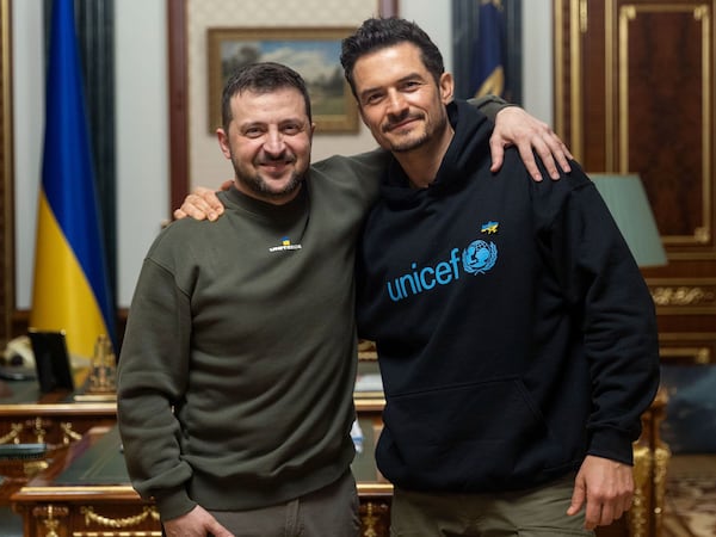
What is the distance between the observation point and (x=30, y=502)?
2361 mm

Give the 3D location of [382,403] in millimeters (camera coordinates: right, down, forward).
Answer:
(71, 393, 3131)

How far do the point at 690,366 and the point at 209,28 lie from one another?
3059 mm

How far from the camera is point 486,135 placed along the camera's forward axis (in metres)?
1.93

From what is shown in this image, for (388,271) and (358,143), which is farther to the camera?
(358,143)

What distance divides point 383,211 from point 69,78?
332 cm

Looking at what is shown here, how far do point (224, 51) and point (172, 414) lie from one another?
13.0ft

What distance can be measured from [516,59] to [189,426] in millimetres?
4024

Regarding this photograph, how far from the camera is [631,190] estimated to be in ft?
11.3

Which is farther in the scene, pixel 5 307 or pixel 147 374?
pixel 5 307

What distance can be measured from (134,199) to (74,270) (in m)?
1.00

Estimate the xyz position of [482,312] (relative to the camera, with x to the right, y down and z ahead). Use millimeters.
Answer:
(209, 73, 1808)

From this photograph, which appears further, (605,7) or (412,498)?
(605,7)

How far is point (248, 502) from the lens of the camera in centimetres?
187

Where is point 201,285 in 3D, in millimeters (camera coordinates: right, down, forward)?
(-268, 30, 1841)

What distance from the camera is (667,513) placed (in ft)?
14.9

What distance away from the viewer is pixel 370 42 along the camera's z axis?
1.89 m

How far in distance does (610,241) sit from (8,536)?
1.73 metres

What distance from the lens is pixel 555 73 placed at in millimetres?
5631

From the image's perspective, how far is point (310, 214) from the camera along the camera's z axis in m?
1.95

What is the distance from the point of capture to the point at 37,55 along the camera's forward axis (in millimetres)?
5507
